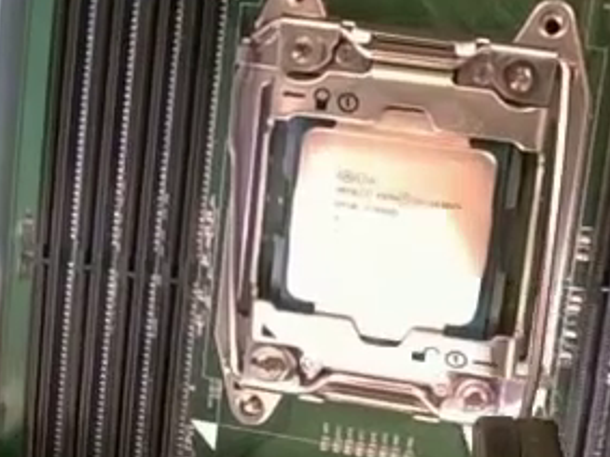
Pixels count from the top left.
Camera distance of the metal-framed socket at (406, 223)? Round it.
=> 18 cm.
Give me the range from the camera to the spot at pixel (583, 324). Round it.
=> 18 cm.
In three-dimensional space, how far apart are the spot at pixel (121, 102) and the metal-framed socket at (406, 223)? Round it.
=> 7 cm.
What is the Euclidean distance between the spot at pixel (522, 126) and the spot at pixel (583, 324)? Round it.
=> 5 cm.
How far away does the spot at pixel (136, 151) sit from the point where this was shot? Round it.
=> 20 cm.
